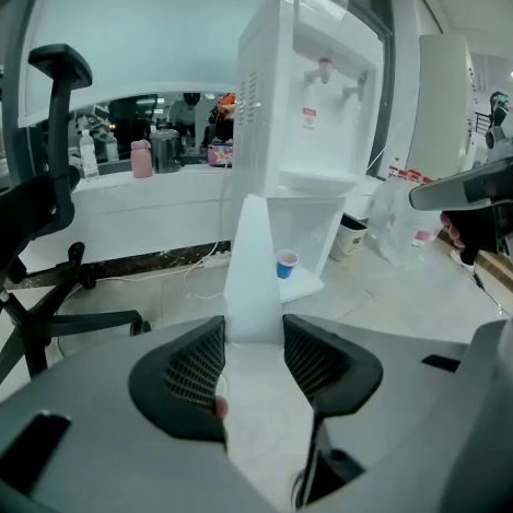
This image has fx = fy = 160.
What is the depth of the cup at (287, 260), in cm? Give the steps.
Real size: about 9.8 cm
Edge pixels: (287, 249), (287, 278)
Apparent size = 278 - 249 = 29 px
Depth = focal length * real size / apparent size = 160 * 9.8 / 29 = 54.1 cm
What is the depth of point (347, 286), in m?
0.631
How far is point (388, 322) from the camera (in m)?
0.471
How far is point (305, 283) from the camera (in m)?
0.563
